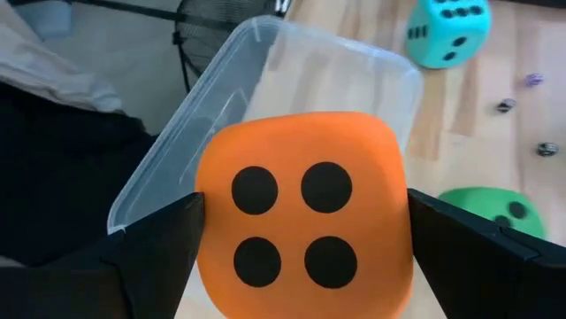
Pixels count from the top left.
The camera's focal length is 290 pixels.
**Range to the point at (179,93)?**
56.8 inches

**Say the depth of the point at (36,190).**
22.7 inches

**Tell me which of the point at (326,214) and the bin located at (178,133) is more distant from the lens.**
the bin located at (178,133)

**What's the depth of the die located at (302,234) in this frame?**
3.9 inches

**What's the length of the vector from the bin located at (178,133) to the die located at (302,234)?**
7.4 inches

**Which is nearer to the camera, would you say: the point at (132,85) or the point at (456,255)?**
the point at (456,255)

